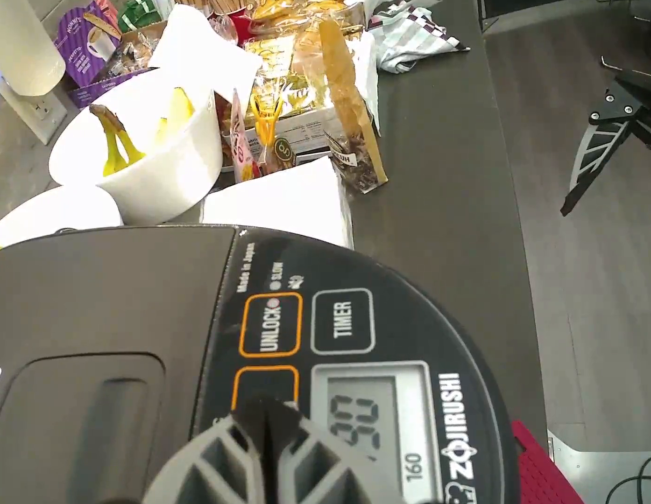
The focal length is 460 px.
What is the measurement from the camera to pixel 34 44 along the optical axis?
1.636 ft

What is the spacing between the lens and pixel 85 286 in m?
0.158

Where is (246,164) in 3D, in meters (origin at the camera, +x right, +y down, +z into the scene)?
(-0.101, -0.117, 0.600)

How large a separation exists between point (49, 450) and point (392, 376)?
9.9cm

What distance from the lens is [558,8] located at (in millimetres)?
2377

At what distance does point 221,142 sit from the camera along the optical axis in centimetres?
59.9

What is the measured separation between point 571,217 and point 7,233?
1.633 metres

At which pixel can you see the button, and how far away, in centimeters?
(262, 388), 11.8 centimeters

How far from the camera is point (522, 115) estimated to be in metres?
1.921

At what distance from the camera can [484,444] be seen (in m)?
0.103

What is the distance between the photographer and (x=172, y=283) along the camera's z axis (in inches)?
5.90

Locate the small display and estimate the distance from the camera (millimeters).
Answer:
(370, 428), 109 millimeters

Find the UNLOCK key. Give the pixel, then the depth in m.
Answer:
(272, 325), 0.131 m

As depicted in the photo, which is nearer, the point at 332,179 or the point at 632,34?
the point at 332,179

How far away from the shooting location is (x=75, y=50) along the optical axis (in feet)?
2.070

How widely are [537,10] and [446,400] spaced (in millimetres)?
2866

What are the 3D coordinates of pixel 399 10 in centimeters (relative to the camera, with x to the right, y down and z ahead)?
(13.9, -44.9, 85.8)

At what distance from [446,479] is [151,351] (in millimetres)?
89

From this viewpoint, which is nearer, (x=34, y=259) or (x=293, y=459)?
(x=293, y=459)

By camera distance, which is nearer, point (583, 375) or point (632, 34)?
point (583, 375)
